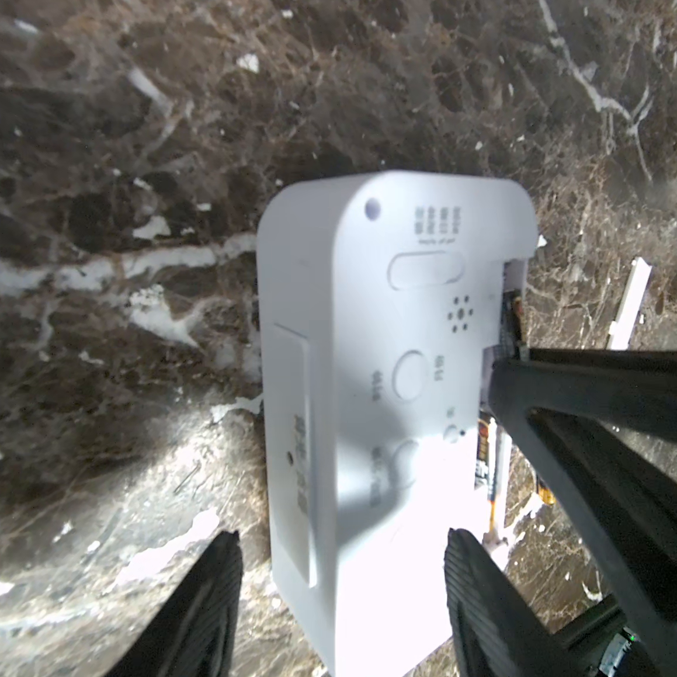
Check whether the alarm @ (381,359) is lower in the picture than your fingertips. No.
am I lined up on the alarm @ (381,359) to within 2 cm No.
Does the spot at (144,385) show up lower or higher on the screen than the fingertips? Higher.
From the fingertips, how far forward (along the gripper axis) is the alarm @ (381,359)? 1.7 cm.
